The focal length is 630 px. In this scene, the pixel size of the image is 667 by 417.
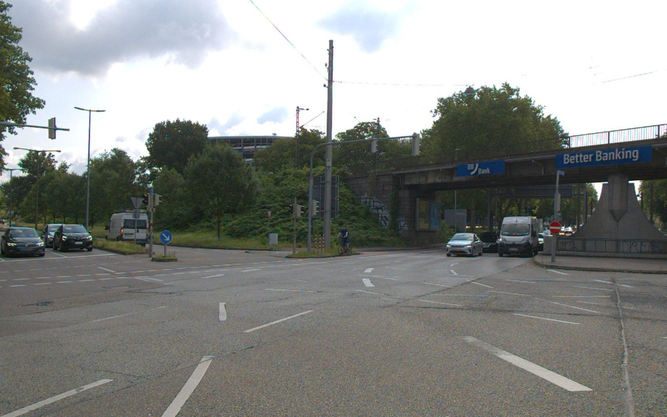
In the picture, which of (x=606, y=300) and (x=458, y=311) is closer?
(x=458, y=311)

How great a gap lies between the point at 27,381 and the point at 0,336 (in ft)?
15.1

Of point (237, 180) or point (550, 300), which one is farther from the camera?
point (237, 180)

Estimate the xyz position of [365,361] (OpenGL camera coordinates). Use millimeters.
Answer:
(407, -1865, -8051)

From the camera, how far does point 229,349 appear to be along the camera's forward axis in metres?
9.21

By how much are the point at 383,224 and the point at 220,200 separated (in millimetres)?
14979

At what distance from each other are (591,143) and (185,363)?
36.5 metres

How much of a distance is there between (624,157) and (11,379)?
36.7 m

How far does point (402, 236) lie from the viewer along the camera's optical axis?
5660cm

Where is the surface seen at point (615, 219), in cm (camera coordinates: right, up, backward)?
(1746, -66, -3862)

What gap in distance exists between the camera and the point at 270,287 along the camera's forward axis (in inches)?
843

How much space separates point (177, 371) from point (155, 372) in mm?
291

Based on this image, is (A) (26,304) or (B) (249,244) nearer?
(A) (26,304)

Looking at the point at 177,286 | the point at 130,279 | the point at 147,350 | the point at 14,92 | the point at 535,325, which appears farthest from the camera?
the point at 14,92

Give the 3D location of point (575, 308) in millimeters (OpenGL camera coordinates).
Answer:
(5489, -2159, -14181)

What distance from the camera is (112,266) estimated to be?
36.4 metres

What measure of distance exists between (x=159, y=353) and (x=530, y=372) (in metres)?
5.06

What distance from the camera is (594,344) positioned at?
904 cm

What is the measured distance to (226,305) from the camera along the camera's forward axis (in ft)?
52.8

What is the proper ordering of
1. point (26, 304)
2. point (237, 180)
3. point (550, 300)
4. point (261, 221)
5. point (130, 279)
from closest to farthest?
point (550, 300)
point (26, 304)
point (130, 279)
point (237, 180)
point (261, 221)

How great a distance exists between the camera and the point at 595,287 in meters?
20.8

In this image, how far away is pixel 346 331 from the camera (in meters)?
10.7

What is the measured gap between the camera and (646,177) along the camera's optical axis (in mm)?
41009
